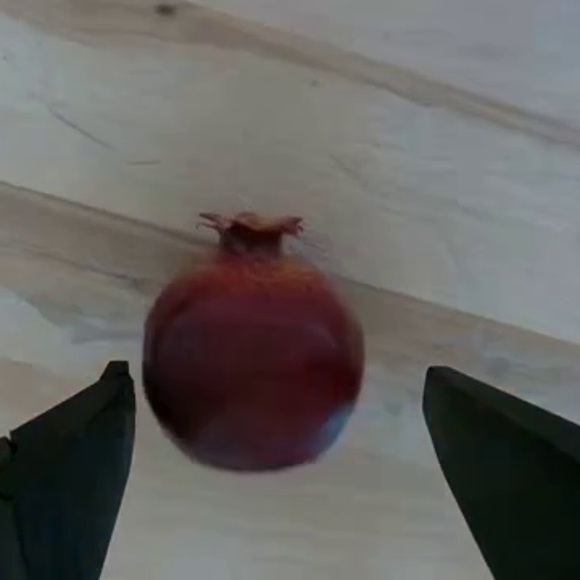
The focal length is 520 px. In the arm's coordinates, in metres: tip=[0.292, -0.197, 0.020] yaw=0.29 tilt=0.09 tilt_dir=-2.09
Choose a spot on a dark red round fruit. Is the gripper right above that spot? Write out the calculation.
Dark red round fruit: at (252, 332)
Going straight down, the gripper lands at: (277, 386)
Error right in the picture ≈ -0.005 m
Error up in the picture ≈ 0.017 m
Picture right, in the arm's axes = (cos(yaw), sin(yaw)) = (cos(0.29), sin(0.29)) = (0.958, 0.286)
Picture up, in the arm's axes = (-sin(yaw), cos(yaw)) = (-0.286, 0.958)
Move = error right × picture right + error up × picture up = -0.005 × (0.958, 0.286) + 0.017 × (-0.286, 0.958) = (-0.010, 0.015) m
Goal = tip + move = (0.292, -0.197) + (-0.010, 0.015) = (0.282, -0.182) m
Length of the move = √((-0.010)² + 0.015²) = 0.018 m
Lined up (within 0.02 m)? 0.018 < 0.02, so yes
